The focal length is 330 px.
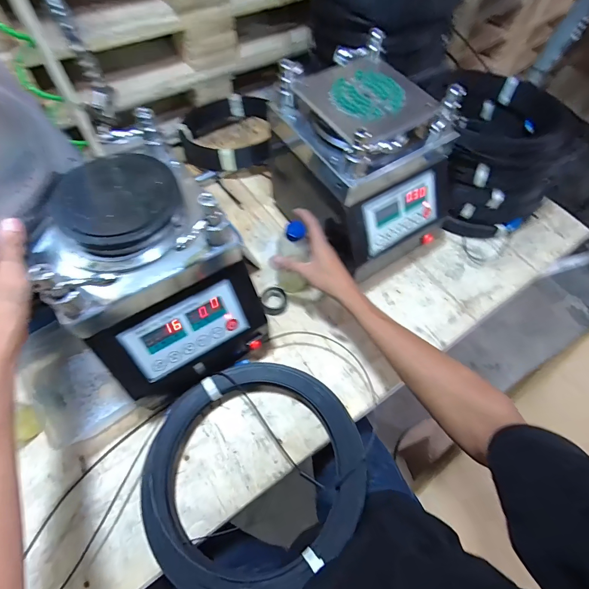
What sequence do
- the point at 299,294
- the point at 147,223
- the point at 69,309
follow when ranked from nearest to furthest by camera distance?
the point at 69,309 → the point at 147,223 → the point at 299,294

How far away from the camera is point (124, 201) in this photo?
410 millimetres

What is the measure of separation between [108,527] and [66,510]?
0.069 meters

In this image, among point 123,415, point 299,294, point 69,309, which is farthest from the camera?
point 299,294

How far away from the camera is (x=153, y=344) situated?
431 millimetres

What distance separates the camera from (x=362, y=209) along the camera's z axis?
1.721 ft

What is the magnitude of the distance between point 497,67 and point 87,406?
2.132m

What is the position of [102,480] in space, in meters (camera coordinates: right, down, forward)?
(-0.286, 0.278, 0.489)

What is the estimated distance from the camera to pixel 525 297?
1.560 metres

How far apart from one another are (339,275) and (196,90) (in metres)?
0.700

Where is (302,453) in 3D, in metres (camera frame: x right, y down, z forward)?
(0.012, 0.251, 0.517)

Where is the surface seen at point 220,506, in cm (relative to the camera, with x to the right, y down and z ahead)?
(-10.9, 31.2, 48.2)

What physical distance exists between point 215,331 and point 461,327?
0.459m

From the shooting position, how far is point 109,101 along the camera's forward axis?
52.6 cm

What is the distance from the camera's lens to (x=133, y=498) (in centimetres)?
47.7

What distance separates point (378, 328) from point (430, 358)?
78mm

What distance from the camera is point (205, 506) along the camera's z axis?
1.578ft

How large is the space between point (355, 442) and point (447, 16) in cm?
87.7

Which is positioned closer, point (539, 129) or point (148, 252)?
point (148, 252)

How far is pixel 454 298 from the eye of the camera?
66.2cm

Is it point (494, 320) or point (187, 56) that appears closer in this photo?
point (187, 56)

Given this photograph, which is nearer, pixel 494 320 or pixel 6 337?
pixel 6 337

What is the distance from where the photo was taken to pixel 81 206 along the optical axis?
397 millimetres
